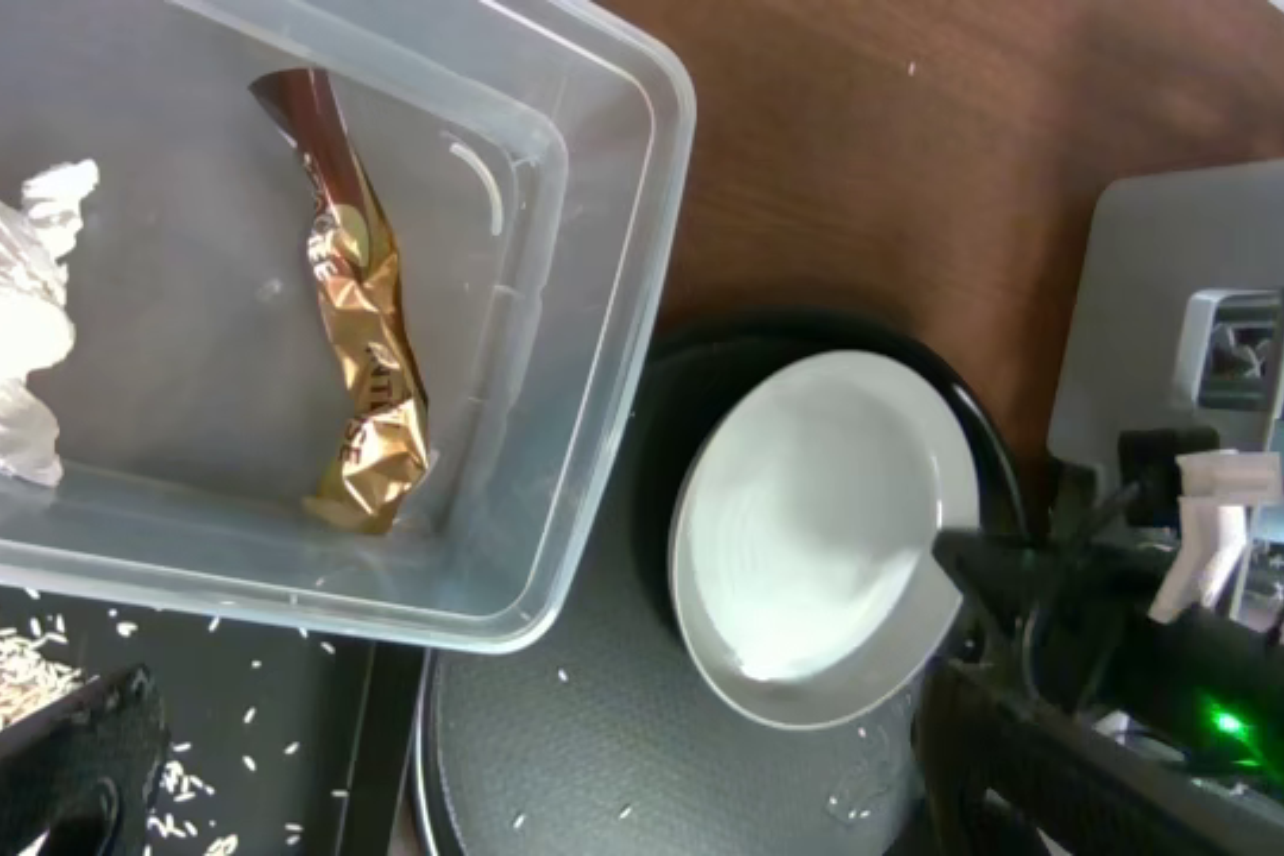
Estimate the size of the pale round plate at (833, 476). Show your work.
Physical size ≈ 19.0 cm
Opposite edges: (779, 725), (865, 352)
Size in the image = √((865 − 779)² + (725 − 352)²) = 383 px
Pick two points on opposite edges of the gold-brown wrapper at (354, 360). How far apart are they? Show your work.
Physical size ≈ 15.8 cm
Opposite edges: (317, 69), (376, 534)
Size in the image = √((376 − 317)² + (534 − 69)²) = 469 px
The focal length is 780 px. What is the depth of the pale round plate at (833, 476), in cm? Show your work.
Depth = focal length × physical size ÷ size in the image = 780 × 19.0 ÷ 383 = 38.7 cm
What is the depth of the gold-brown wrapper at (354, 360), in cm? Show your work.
Depth = focal length × physical size ÷ size in the image = 780 × 15.8 ÷ 469 = 26.3 cm
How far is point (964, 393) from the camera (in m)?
0.399
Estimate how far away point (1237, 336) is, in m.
0.393
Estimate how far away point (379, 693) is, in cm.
31.4
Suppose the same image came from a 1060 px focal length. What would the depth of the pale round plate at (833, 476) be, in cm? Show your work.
Depth = focal length × physical size ÷ size in the image = 1060 × 19.0 ÷ 383 = 52.6 cm
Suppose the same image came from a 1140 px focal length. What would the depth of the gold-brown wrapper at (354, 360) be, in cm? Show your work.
Depth = focal length × physical size ÷ size in the image = 1140 × 15.8 ÷ 469 = 38.4 cm
